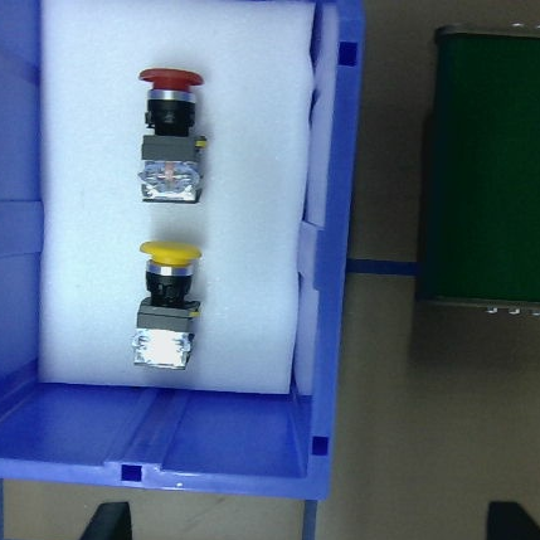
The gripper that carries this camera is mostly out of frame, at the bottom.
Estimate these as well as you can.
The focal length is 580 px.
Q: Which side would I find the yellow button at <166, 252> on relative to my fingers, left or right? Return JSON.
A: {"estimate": "left"}
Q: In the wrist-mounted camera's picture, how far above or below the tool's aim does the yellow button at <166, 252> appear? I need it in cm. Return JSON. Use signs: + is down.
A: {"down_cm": -6.7}
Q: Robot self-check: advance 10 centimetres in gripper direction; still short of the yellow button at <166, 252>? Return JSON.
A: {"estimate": true}
